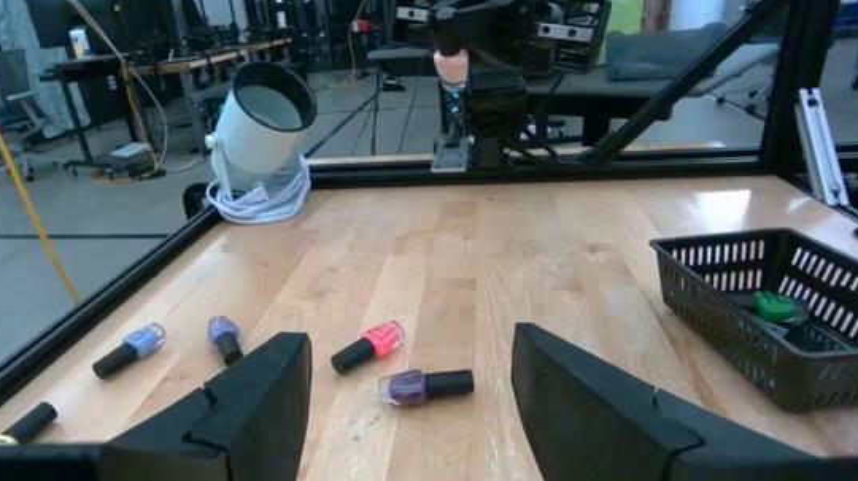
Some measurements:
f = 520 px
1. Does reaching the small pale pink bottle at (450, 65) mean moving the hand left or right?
My answer: right.
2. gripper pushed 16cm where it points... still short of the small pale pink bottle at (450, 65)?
Yes.
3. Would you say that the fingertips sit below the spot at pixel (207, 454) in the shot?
No.
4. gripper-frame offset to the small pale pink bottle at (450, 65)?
It's 5.9cm to the right, 5.5cm up and 33.9cm forward in the gripper's frame.
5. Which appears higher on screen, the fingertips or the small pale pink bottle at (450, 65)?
The small pale pink bottle at (450, 65) is higher in the photo.
